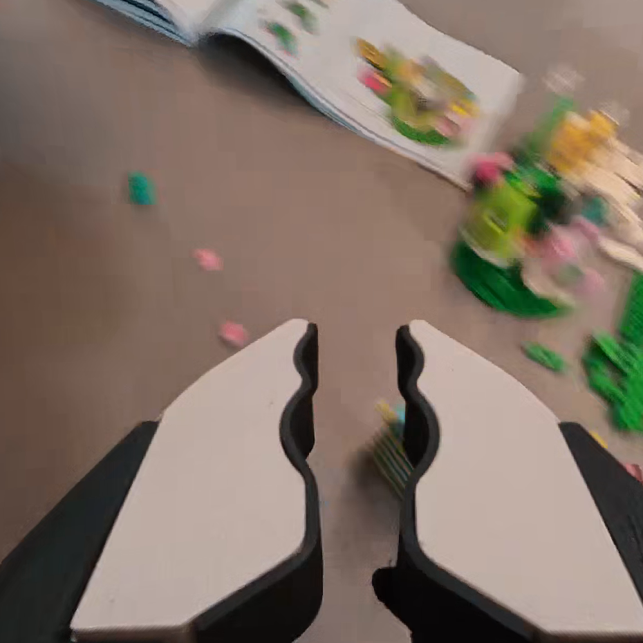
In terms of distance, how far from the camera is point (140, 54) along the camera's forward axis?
13.29 inches

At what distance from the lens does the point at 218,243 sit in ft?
0.934

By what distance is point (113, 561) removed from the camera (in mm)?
71

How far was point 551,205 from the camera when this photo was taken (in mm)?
268

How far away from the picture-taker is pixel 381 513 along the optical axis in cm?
23.1

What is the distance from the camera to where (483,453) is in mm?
85

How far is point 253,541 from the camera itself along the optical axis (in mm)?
73

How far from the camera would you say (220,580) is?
67 millimetres

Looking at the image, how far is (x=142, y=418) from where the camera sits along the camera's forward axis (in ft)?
0.772
